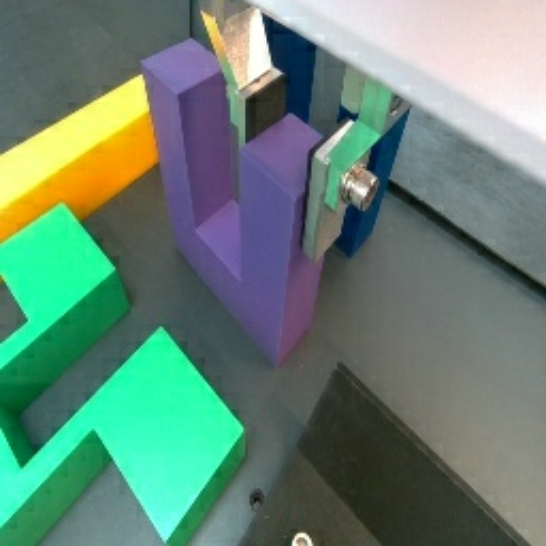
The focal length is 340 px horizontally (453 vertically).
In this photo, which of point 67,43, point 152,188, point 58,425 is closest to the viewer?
point 58,425

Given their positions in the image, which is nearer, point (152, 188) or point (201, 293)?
point (201, 293)

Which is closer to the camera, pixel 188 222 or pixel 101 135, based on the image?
pixel 188 222

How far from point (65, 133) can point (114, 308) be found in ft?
0.353

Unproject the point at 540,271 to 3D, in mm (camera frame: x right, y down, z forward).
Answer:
(187, -2, 225)

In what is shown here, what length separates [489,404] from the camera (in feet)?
0.628

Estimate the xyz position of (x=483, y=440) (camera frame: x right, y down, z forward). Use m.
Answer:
(0.119, 0.068, 0.182)

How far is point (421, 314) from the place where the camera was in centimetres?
21.9

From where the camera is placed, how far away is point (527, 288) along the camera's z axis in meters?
0.233

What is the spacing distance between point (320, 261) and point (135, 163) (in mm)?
164

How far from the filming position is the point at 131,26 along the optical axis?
12.54 inches

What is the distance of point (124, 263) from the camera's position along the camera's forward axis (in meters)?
0.228

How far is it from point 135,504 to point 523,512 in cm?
19.2

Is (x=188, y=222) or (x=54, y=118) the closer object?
(x=188, y=222)

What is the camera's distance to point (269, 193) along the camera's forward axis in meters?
0.142

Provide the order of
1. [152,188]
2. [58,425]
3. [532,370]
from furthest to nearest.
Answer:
1. [152,188]
2. [532,370]
3. [58,425]

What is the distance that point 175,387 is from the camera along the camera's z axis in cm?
15.7

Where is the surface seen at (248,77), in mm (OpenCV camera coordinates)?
(-8, -63, 141)

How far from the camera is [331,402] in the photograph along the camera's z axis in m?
0.158

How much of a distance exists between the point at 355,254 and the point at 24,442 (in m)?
0.212

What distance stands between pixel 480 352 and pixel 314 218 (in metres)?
0.146

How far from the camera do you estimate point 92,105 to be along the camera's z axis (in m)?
0.250

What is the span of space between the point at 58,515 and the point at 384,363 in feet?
0.589
